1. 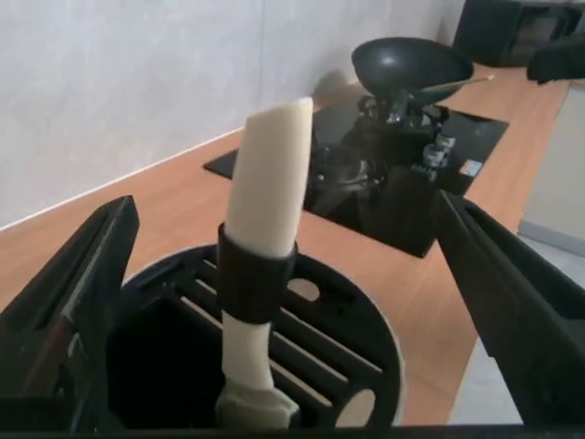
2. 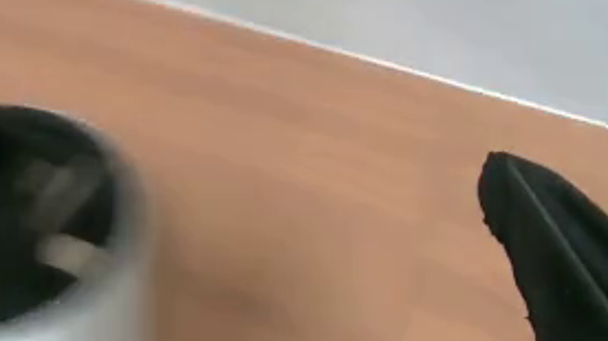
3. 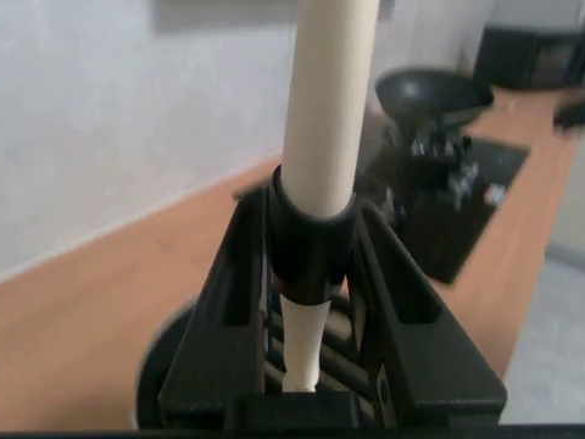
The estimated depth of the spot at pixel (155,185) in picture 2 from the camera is 0.622 m.
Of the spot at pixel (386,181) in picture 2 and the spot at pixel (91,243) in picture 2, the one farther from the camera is the spot at pixel (386,181) in picture 2.
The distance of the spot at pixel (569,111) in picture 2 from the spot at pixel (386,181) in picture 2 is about 0.233 m.
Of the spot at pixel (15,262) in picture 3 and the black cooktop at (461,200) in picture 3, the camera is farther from the black cooktop at (461,200) in picture 3.
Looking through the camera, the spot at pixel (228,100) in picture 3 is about 0.846 m away.
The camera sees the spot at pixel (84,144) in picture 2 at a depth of 0.356 m.
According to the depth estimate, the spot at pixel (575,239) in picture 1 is 1.662 m from the camera.
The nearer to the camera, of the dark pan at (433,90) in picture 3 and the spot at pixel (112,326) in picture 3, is the spot at pixel (112,326) in picture 3.
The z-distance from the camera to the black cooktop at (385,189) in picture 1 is 0.767 m.
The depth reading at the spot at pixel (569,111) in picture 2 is 0.790 m.
